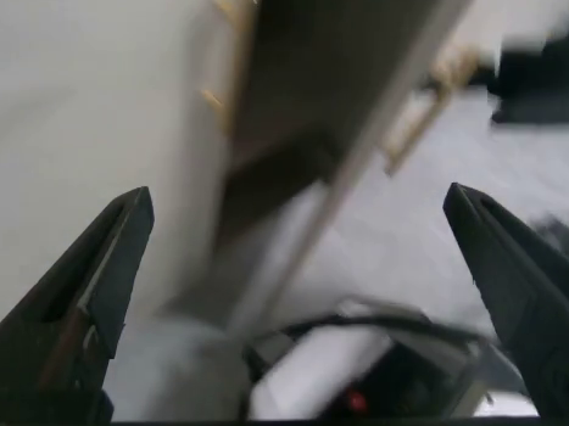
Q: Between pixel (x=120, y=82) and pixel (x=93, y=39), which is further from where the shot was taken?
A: pixel (x=120, y=82)
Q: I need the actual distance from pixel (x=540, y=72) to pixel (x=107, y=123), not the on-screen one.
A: 13.4 inches
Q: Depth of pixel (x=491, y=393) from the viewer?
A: 18.8 inches
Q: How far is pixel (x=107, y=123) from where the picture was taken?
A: 11.1 inches
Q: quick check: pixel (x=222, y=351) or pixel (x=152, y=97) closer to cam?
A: pixel (x=152, y=97)
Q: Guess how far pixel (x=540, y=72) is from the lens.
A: 12.7 inches
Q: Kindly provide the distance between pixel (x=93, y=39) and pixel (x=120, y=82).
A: 1.6 inches
